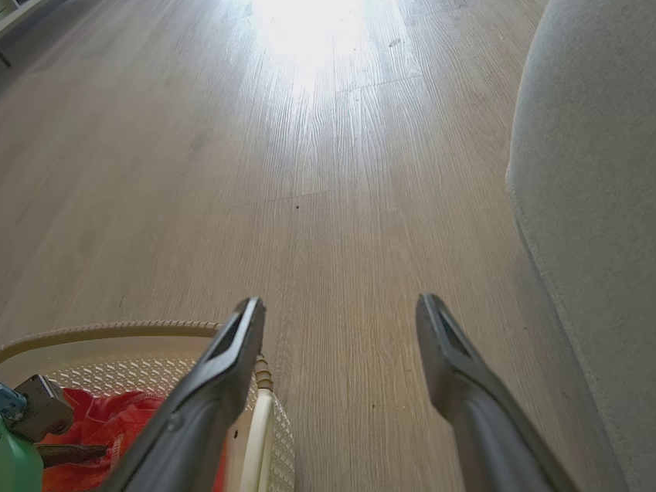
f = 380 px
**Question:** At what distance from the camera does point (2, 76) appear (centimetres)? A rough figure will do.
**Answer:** About 144 centimetres from the camera.

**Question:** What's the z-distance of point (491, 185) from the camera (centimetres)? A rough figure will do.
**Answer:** About 54 centimetres from the camera.

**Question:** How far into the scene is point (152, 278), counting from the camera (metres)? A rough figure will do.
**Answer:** Maybe 0.57 metres.

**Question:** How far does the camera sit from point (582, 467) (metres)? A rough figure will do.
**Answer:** The depth is 0.31 metres.

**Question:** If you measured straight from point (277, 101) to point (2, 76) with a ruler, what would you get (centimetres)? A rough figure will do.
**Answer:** Roughly 134 centimetres.

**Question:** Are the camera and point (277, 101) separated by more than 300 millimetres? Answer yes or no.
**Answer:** Yes

